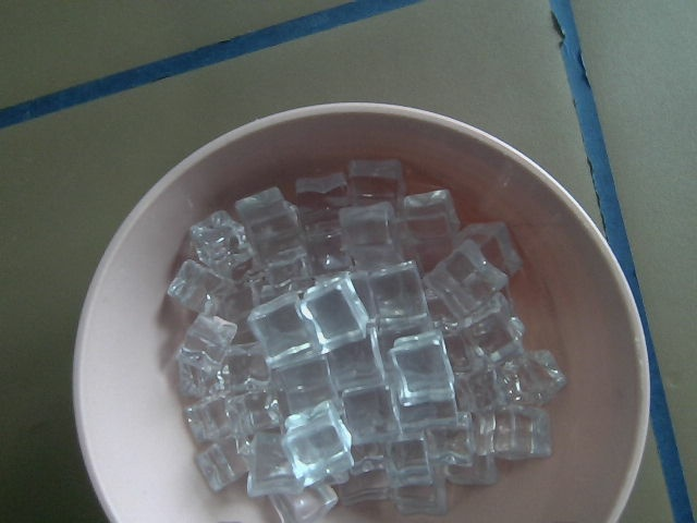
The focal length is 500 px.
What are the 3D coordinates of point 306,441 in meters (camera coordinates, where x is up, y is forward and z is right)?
(-0.077, 0.214, -0.018)

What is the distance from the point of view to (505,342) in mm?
219

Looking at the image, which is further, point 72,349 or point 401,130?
point 72,349

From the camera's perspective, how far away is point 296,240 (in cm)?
21.9

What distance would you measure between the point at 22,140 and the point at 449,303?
9.79 inches

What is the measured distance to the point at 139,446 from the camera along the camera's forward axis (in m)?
0.207

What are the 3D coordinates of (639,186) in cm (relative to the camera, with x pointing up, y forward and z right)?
(3.8, 26.0, 15.0)

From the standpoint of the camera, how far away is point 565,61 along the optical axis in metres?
0.258

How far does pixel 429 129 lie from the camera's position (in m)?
0.175

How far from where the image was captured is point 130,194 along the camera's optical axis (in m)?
0.277

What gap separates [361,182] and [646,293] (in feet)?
0.542

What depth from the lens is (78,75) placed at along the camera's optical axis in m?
0.275

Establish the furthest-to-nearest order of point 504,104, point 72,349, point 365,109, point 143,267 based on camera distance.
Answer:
point 72,349
point 504,104
point 143,267
point 365,109

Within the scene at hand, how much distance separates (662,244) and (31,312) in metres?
0.346

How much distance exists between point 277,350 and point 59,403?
0.510 feet

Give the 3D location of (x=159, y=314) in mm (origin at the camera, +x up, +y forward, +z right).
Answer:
(-24, 222, -84)

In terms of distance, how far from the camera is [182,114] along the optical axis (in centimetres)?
27.3

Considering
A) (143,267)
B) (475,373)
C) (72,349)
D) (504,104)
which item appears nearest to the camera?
(143,267)

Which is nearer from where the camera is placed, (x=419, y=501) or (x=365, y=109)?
(x=365, y=109)

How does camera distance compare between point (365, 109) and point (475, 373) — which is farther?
point (475, 373)

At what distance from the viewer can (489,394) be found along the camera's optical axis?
0.727 ft

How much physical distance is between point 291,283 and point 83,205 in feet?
0.466

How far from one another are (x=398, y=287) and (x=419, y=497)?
0.333 feet
